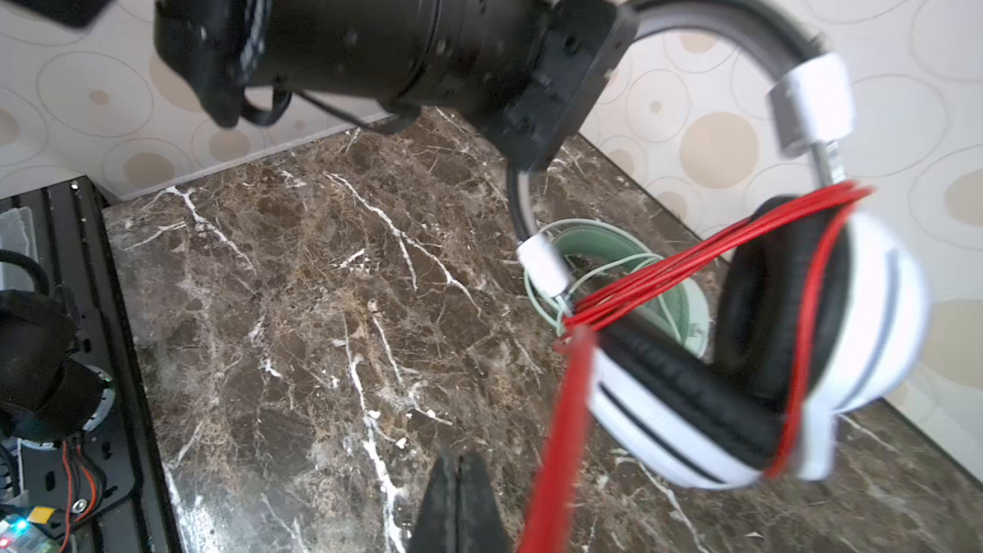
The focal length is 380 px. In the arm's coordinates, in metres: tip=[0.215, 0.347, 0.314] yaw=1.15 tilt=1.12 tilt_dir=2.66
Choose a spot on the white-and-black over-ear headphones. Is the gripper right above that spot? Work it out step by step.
White-and-black over-ear headphones: pixel (875, 336)
Where the gripper would land: (418, 539)
Offset right in the picture ≈ 0.161 m
Offset up in the picture ≈ 0.045 m
Picture right, in the arm's axes = (cos(yaw), sin(yaw)) = (cos(1.15), sin(1.15)) = (0.408, 0.913)
Picture up, in the arm's axes = (-sin(yaw), cos(yaw)) = (-0.913, 0.408)
Move = offset right * picture right + offset up * picture up = 0.161 * (0.408, 0.913) + 0.045 * (-0.913, 0.408) = (0.025, 0.165) m
Target = tip + move = (0.215, 0.347) + (0.025, 0.165) = (0.240, 0.512) m
Distance to move = sqrt(0.025^2 + 0.165^2) = 0.167 m
Lined up (within 0.02 m)? 0.167 >= 0.02, so no
